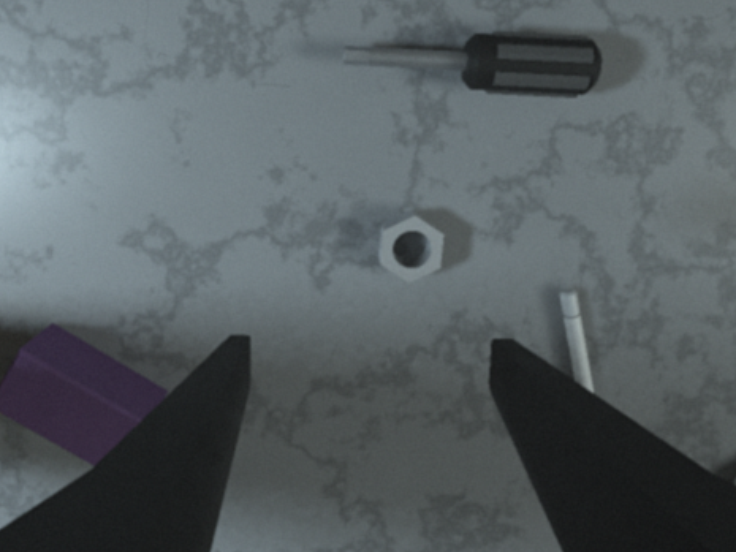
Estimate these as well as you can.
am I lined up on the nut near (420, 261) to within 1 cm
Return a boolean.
false
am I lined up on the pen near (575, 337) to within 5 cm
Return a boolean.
false
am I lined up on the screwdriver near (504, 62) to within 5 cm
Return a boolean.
false
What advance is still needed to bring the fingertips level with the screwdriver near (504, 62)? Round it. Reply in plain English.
The forward offset of the screwdriver near (504, 62) from the gripper's fingertips along the gripper's pointing direction is 4 in.
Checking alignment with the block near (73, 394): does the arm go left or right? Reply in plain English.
To line up with the block near (73, 394), the gripper must shift left.
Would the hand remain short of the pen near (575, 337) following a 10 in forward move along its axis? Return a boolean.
false
